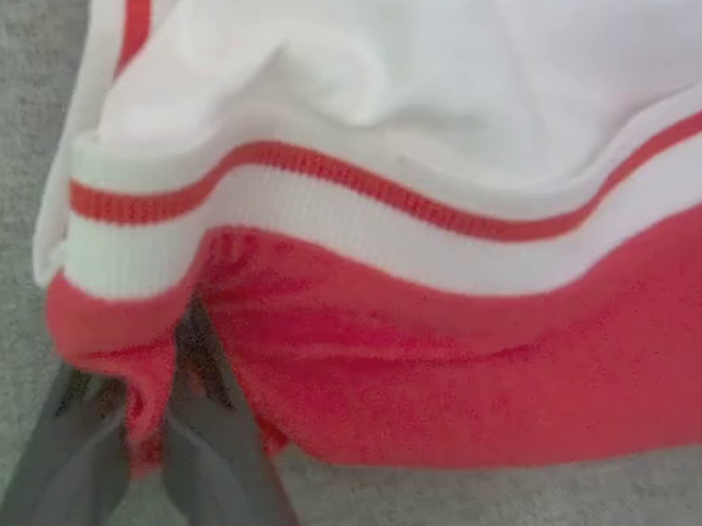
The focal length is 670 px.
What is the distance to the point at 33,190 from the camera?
0.09m

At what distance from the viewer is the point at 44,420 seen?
7.1cm

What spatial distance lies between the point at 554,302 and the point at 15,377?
3.12 inches

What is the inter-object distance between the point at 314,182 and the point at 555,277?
4.1 centimetres

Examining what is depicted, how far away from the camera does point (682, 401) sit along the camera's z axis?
0.13 m

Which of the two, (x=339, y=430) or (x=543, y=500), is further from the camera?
(x=543, y=500)

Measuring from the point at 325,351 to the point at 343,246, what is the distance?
1.7 cm

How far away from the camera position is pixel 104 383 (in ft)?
0.25

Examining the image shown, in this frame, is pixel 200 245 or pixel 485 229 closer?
pixel 200 245

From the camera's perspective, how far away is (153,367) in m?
0.08

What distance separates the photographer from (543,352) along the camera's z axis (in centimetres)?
12.0

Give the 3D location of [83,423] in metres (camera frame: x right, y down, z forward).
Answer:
(-0.029, 0.018, 0.071)

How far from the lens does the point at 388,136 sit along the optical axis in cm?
8.7

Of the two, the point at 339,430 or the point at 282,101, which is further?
the point at 339,430

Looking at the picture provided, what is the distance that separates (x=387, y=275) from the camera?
0.10m

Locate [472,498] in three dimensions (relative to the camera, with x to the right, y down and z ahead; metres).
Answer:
(0.018, 0.037, 0.118)

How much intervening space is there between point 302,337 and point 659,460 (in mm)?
75

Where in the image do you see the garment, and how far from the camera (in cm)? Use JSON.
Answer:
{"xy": [527, 367], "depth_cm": 11.8}
